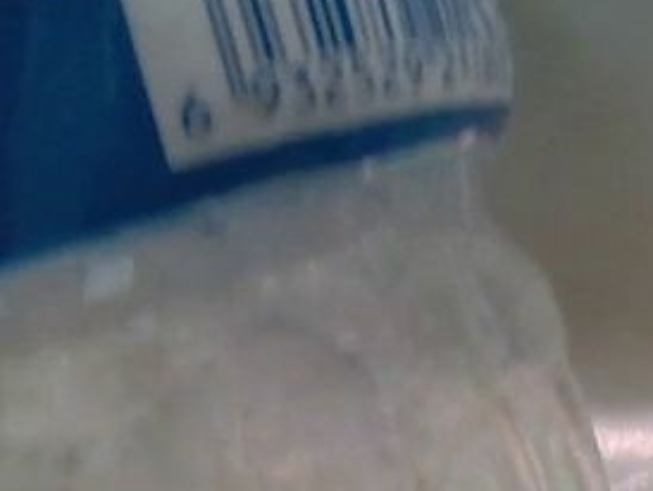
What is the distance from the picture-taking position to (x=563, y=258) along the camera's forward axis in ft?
0.369

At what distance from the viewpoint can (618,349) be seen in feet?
0.378

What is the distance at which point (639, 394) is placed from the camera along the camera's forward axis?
4.59 inches

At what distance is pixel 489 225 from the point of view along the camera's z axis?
111 millimetres

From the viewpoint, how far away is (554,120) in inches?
4.25

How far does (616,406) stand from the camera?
11.7cm

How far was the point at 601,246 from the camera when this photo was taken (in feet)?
0.367
